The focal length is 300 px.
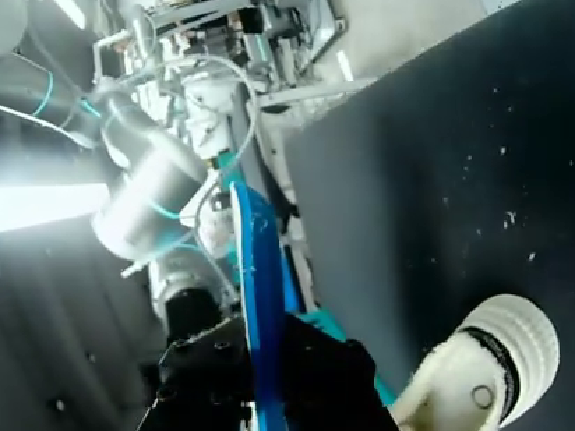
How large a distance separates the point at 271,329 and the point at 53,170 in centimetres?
438.7

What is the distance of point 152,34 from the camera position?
53.64 inches

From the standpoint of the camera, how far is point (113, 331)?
3755 mm

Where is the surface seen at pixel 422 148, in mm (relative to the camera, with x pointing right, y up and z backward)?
(98, 48, -194)

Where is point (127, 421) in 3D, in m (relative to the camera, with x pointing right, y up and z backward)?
(-1.958, -2.621, -2.622)

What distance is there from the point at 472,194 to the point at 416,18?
1166 millimetres

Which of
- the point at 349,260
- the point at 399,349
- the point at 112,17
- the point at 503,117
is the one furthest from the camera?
the point at 112,17

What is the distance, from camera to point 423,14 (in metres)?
0.869

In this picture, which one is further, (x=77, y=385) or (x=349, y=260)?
(x=77, y=385)

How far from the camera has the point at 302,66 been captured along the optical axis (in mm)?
2124

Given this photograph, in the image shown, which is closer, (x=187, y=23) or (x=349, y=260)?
(x=349, y=260)

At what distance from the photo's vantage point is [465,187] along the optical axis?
6.36 inches

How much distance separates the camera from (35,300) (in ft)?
6.624

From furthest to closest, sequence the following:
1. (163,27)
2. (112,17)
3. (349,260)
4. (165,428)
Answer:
(112,17), (163,27), (349,260), (165,428)

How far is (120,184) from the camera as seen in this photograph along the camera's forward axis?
1.114 feet

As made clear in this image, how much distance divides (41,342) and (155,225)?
118.87 inches

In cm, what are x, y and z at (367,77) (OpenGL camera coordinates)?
(45.0, 75.7, -145.9)

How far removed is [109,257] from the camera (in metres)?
4.386

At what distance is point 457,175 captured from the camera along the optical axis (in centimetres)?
16.6

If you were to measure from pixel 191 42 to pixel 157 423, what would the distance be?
4097 millimetres

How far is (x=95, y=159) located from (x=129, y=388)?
390.3 centimetres

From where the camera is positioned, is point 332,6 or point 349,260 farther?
point 332,6

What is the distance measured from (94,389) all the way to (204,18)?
378.8cm
